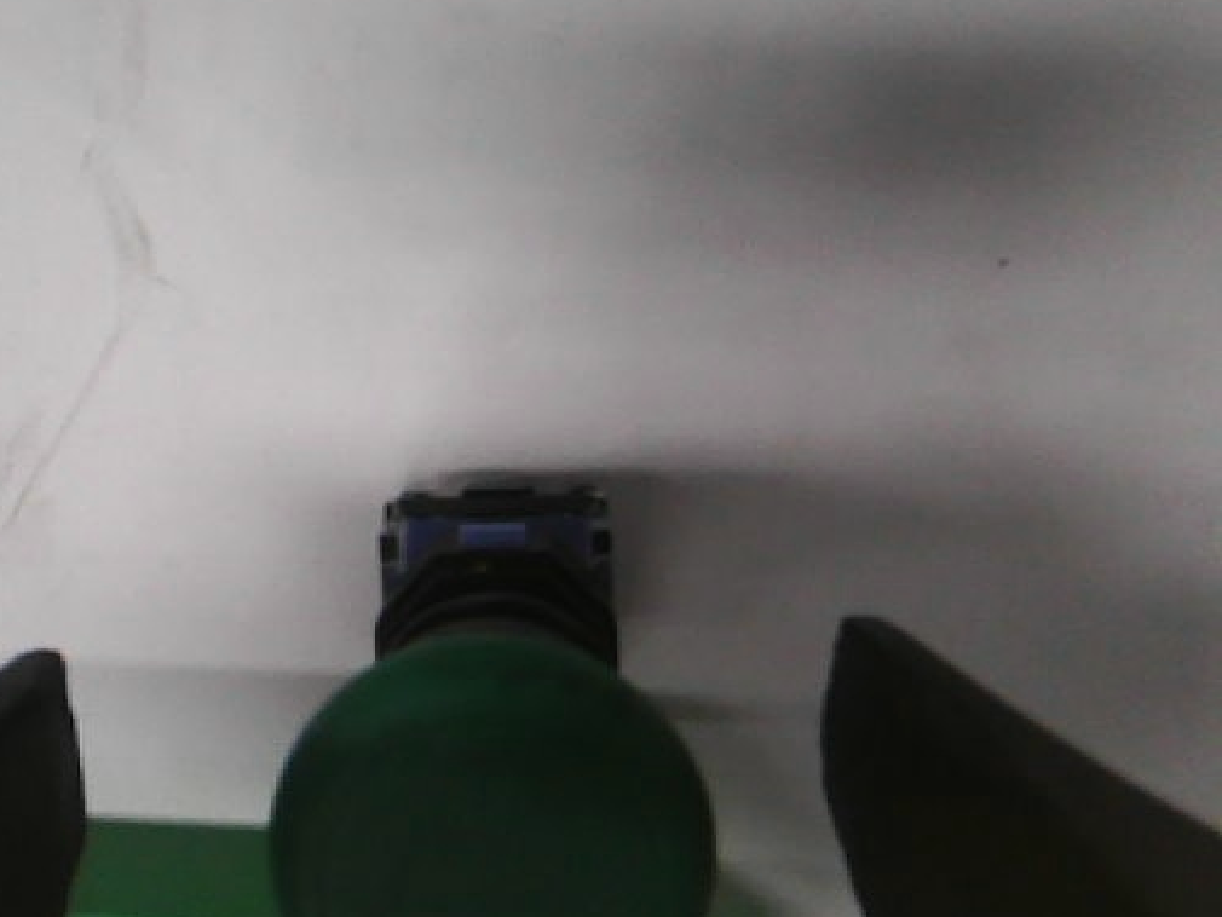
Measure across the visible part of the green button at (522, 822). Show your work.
Real span ≈ 3.7 cm
Edge pixels: (272, 822), (710, 822)
Span in the image = 710 − 272 = 438 px
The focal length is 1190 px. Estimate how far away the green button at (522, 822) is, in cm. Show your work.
Distance from the camera = focal length × real span ÷ span in the image = 1190 × 3.7 ÷ 438 = 10.1 cm
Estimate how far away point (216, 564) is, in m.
0.18
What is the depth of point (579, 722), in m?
0.10
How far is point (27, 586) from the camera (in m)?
0.18
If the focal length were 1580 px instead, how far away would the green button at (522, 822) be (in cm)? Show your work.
Distance from the camera = focal length × real span ÷ span in the image = 1580 × 3.7 ÷ 438 = 13.3 cm
